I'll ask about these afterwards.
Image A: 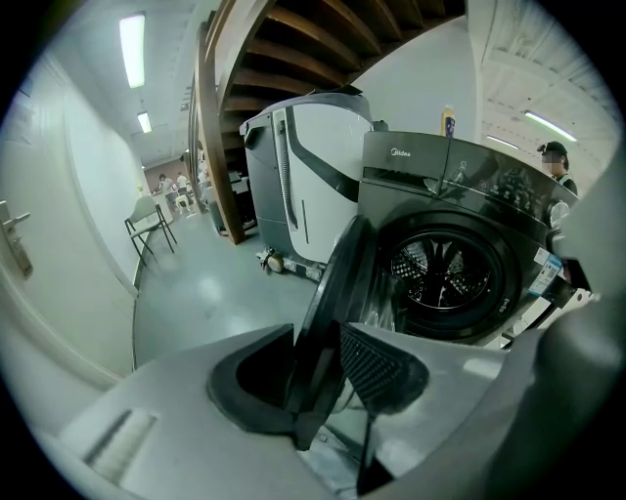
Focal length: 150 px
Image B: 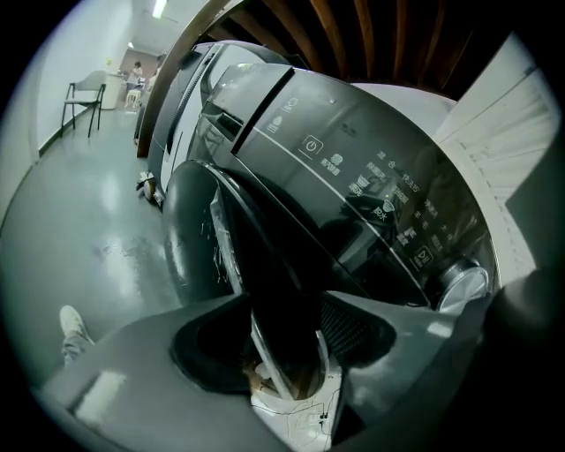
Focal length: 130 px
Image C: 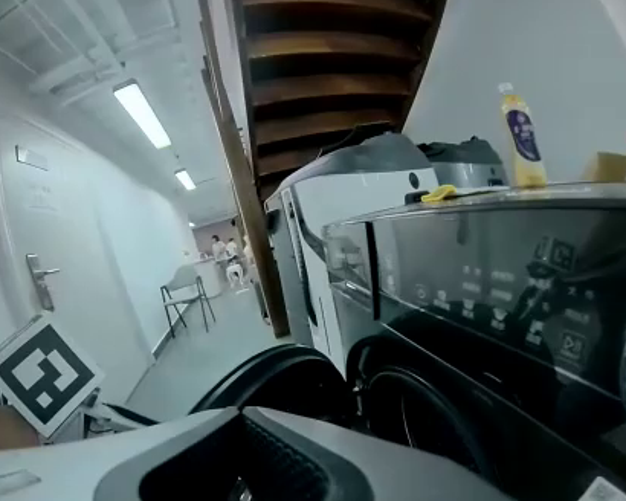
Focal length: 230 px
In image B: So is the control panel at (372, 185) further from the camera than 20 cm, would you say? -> No
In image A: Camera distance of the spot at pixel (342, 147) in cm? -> That's 50.5 cm.
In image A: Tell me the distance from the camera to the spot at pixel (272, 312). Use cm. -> Approximately 85.4 cm.
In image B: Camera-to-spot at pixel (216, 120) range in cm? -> The depth is 16.8 cm.
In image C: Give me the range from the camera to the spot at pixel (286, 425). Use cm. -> Its depth is about 7.5 cm.
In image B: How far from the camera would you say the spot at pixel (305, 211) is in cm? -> I'd say 12.1 cm.
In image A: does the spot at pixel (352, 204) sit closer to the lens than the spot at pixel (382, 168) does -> No
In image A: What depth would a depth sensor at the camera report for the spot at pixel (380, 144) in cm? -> Roughly 29.0 cm from the viewpoint.
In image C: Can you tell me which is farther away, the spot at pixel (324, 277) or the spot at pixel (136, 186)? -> It's the spot at pixel (136, 186).
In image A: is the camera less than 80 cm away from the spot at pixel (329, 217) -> Yes
